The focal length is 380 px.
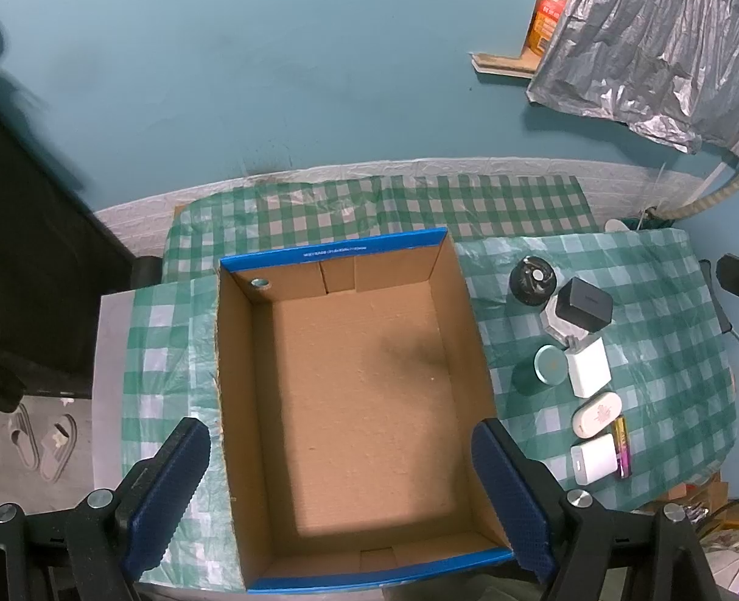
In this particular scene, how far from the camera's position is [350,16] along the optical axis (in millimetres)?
516

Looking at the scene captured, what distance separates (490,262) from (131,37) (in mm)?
713

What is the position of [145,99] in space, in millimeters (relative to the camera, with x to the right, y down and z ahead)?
(-443, -419, 580)

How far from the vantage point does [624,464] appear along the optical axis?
0.353m

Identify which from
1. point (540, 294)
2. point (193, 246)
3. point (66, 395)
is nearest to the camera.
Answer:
point (540, 294)

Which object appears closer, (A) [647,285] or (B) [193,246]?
(A) [647,285]

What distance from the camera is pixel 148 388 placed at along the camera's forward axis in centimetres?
39.0

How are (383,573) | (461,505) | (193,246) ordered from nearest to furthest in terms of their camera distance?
1. (383,573)
2. (461,505)
3. (193,246)

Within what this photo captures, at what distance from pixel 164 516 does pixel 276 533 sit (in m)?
0.329

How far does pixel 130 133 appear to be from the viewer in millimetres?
645

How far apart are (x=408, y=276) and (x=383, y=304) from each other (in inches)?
1.75

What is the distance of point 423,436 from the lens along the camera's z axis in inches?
14.97

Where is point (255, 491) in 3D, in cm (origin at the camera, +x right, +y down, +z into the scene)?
(-10.9, 18.5, 31.7)

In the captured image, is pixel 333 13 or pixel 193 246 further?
pixel 193 246

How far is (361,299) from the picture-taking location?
44.1 cm

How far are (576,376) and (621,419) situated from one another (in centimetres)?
10.0

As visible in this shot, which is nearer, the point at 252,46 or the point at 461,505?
the point at 461,505

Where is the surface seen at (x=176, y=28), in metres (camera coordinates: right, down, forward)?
(-0.322, -0.484, 0.458)

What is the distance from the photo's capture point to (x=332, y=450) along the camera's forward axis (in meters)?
0.372

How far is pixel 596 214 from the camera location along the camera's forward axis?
1.163 meters

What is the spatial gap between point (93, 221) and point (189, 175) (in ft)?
1.209

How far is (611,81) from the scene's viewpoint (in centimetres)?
60.0

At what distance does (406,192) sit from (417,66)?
12.96 inches
